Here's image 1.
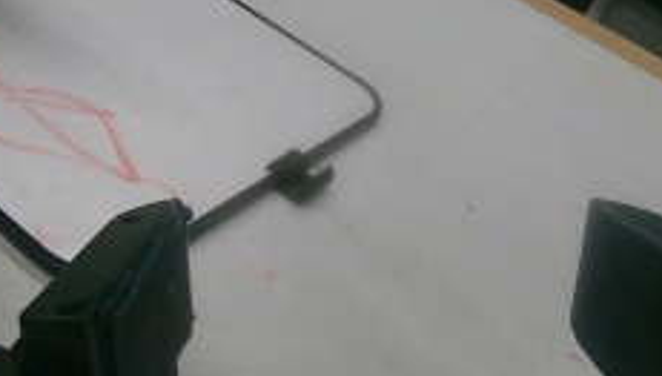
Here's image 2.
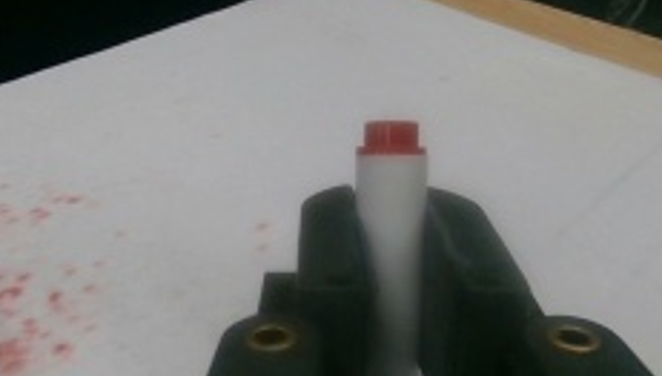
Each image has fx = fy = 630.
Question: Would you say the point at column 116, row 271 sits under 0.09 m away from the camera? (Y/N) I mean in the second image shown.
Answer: N

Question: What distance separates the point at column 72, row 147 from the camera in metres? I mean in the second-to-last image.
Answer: 0.200 m

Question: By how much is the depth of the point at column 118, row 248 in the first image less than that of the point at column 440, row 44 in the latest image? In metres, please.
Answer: 0.291 m

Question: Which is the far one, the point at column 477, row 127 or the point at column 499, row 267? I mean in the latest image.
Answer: the point at column 477, row 127

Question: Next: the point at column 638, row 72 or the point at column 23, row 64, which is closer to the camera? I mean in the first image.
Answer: the point at column 23, row 64

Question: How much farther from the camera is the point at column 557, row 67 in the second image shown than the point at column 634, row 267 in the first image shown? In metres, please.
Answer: 0.261 m

